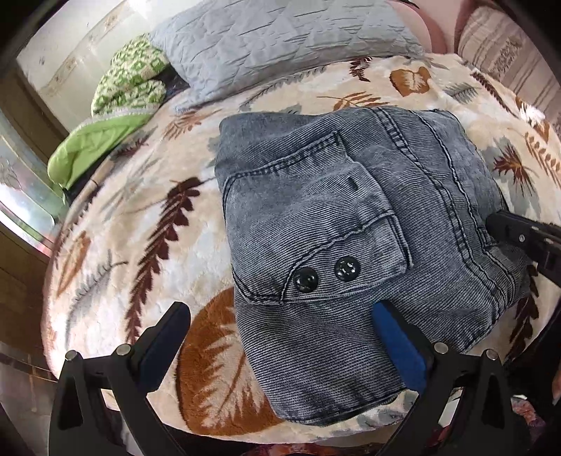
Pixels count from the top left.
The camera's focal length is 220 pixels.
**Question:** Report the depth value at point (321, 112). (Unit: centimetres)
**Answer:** ~26.5 centimetres.

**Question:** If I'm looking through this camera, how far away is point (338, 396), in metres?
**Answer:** ~0.080 metres.

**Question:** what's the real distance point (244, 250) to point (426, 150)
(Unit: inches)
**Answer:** ~6.1 inches.

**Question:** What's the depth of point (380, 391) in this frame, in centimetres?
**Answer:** ~7.9 centimetres.

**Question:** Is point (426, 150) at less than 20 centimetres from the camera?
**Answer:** Yes.

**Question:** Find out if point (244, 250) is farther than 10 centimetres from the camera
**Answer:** Yes.

